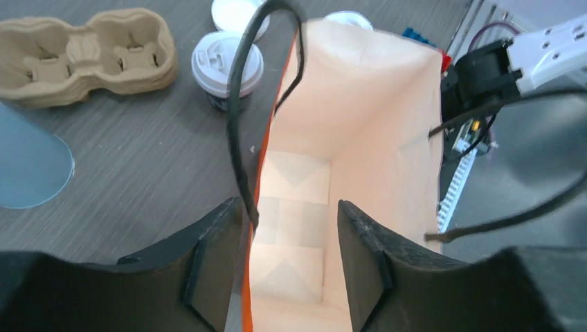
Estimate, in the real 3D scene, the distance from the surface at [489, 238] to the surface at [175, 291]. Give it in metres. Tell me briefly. Close to 0.550 metres.
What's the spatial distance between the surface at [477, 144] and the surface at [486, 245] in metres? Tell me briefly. About 0.172 metres apart.
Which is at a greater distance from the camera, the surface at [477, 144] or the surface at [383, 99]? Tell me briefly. Farther: the surface at [477, 144]
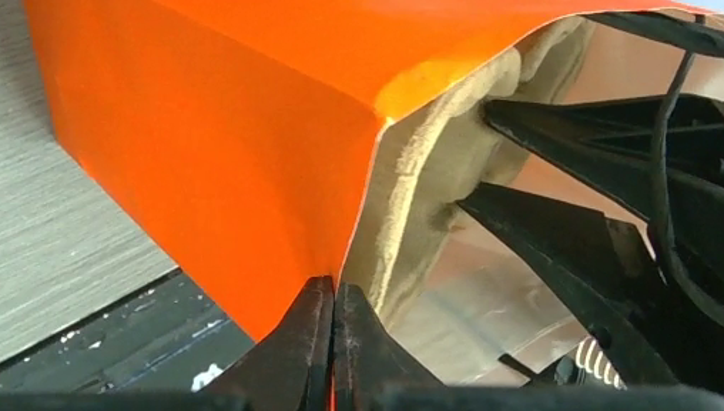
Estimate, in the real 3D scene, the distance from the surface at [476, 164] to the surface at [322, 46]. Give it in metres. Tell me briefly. Close to 0.111 metres.
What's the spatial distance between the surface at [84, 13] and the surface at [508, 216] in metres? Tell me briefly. About 0.179 metres apart.
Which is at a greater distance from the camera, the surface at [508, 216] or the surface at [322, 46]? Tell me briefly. Farther: the surface at [508, 216]
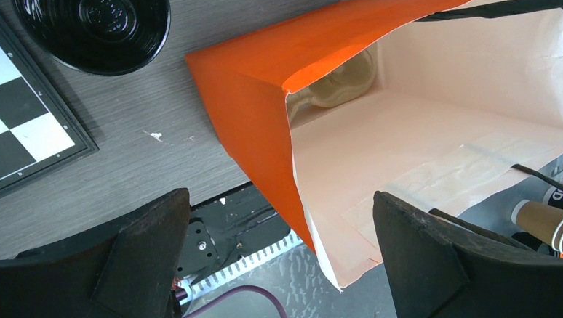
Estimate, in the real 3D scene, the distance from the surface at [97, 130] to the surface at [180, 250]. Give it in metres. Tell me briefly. Close to 0.252 metres.
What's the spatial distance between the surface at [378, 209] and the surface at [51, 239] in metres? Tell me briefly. About 0.364 metres apart.
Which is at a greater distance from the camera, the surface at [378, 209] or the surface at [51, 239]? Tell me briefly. Farther: the surface at [51, 239]
